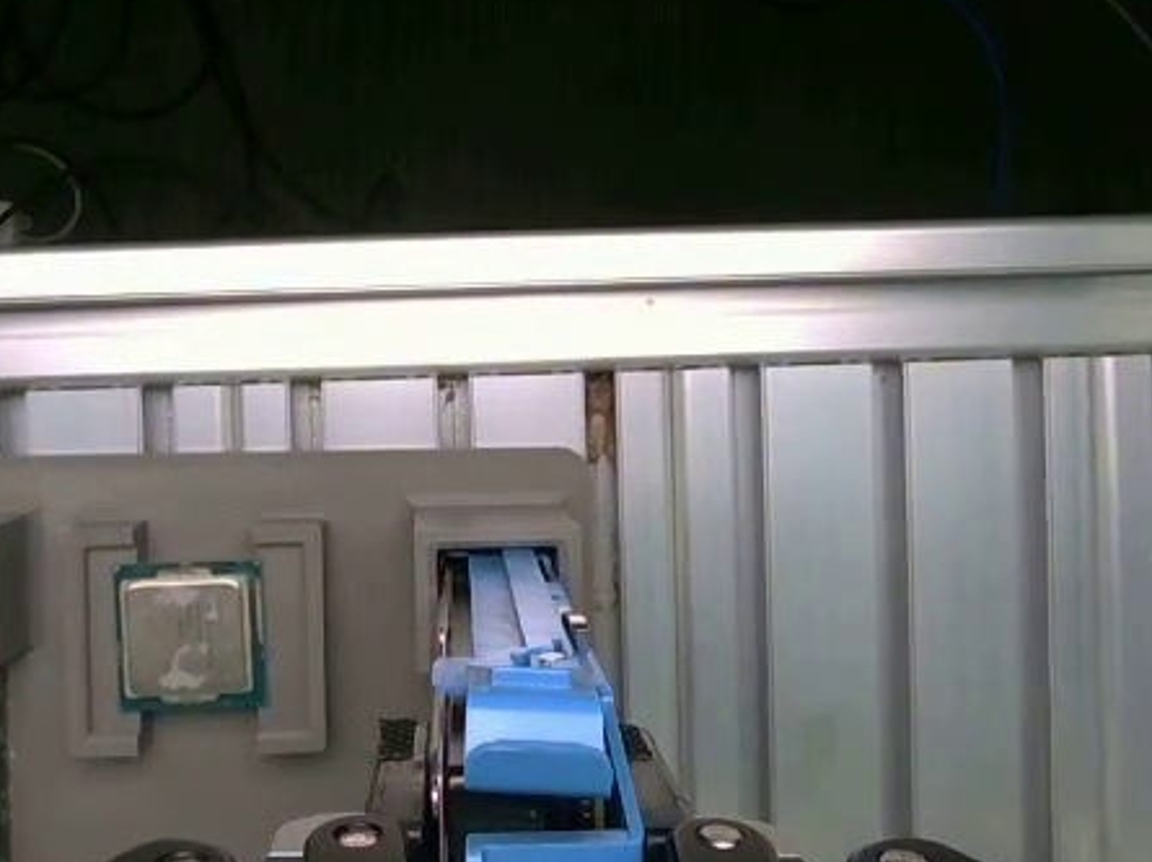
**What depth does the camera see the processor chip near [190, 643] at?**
256 millimeters

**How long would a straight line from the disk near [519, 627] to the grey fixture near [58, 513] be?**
146 millimeters

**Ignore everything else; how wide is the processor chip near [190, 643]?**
38 millimeters

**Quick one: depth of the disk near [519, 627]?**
175 millimeters

